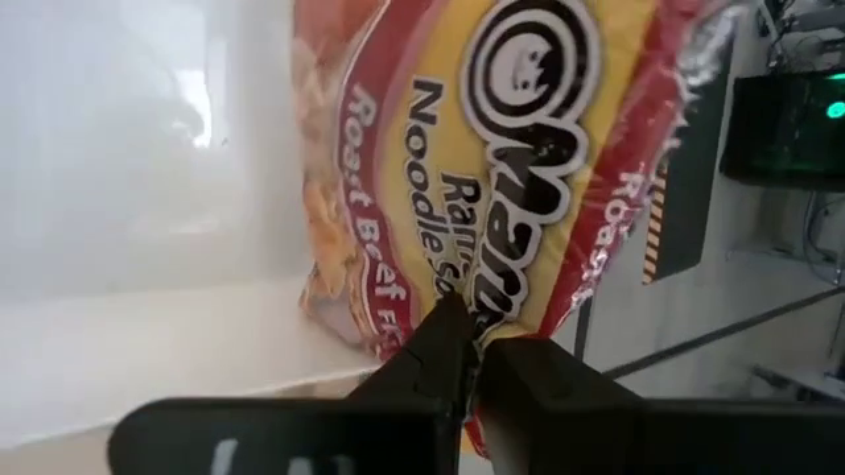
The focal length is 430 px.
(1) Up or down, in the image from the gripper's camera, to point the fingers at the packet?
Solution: up
